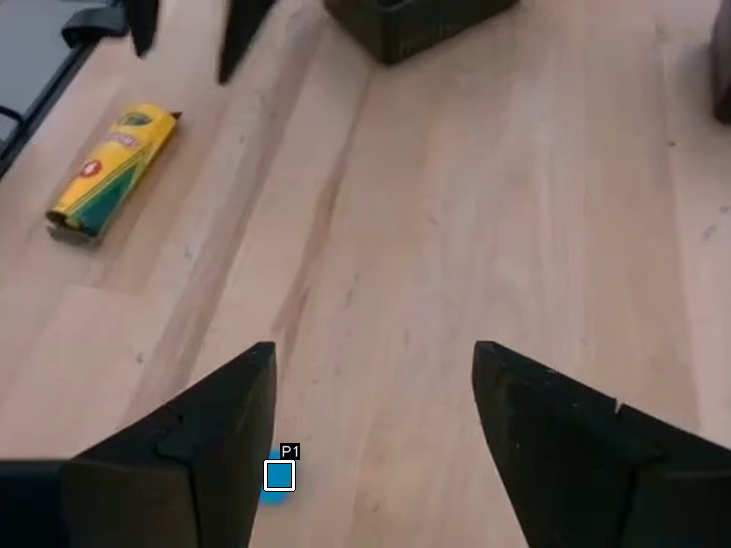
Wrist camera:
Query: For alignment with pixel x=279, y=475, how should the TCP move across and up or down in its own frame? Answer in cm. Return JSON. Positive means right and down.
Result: {"right_cm": -3.1, "down_cm": 9.9}
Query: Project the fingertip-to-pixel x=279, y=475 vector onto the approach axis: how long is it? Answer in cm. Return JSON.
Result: {"result_cm": 7.4}
